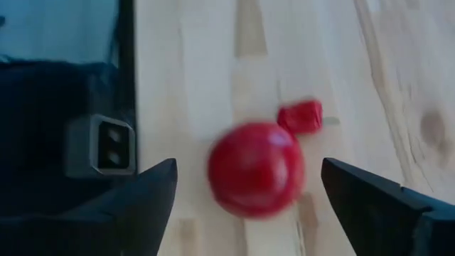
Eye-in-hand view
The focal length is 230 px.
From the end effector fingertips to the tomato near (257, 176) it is 3.4 cm.
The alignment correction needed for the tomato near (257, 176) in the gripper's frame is 0.5 cm right and 2.1 cm down.
